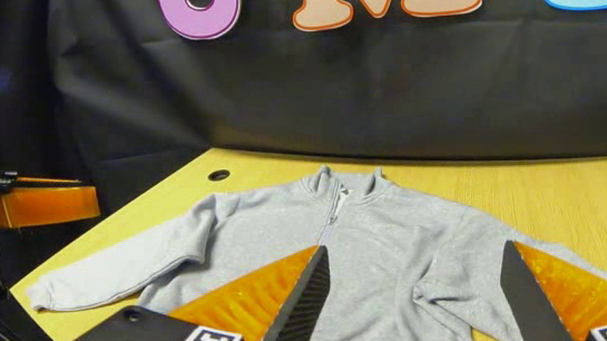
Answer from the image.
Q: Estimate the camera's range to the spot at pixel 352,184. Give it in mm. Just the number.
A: 728
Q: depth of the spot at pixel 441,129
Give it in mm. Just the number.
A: 692
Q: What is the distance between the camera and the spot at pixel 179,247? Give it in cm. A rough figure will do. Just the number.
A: 59
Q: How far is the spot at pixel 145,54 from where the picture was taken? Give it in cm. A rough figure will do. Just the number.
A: 85
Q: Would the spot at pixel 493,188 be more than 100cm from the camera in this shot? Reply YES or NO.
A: NO
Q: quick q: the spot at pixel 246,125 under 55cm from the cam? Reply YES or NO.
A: NO
